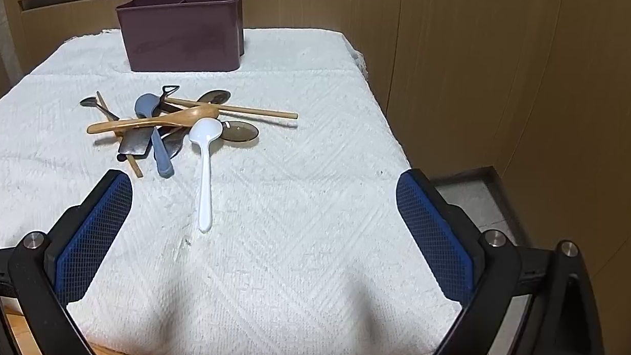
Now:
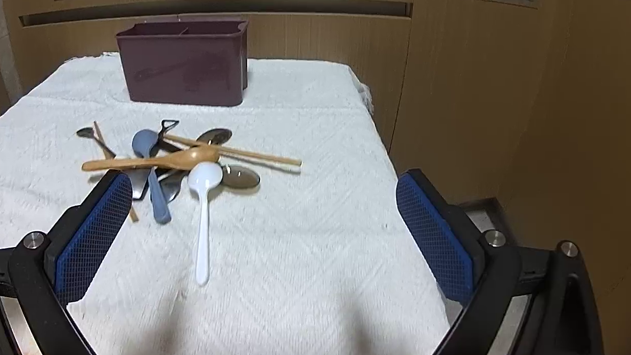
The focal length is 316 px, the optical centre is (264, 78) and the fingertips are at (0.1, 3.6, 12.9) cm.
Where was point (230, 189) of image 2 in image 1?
[230, 142]
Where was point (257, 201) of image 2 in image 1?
[256, 152]
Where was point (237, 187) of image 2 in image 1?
[237, 140]
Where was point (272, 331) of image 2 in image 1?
[274, 273]
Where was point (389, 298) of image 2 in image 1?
[387, 241]
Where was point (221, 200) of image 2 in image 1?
[222, 153]
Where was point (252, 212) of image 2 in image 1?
[251, 163]
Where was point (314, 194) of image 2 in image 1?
[311, 145]
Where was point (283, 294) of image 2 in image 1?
[284, 238]
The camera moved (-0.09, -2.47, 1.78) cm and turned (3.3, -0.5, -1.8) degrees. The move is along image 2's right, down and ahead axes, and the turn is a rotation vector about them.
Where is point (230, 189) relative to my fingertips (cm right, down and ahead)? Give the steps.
Same point in image 1: (230, 142)
Lens distortion: too large to triangulate
Depth by eye ≈ 29.1 cm
Right of the camera ≈ -3.3 cm
Down from the camera ≈ 10.7 cm
From the fingertips = (right, down, depth) - fingertips = (-3.3, 10.7, 29.1) - (0.1, 3.6, 12.9) = (-3.4, 7.1, 16.2) cm
Between the fingers? no
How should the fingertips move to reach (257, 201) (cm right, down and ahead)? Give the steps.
Same point in image 1: (256, 152)
Lens distortion: too large to triangulate
Depth by eye ≈ 27.6 cm
Right of the camera ≈ -0.6 cm
Down from the camera ≈ 11.3 cm
From the fingertips = (right, down, depth) - fingertips = (-0.6, 11.3, 27.6) - (0.1, 3.6, 12.9) = (-0.7, 7.7, 14.7) cm
Between the fingers? no
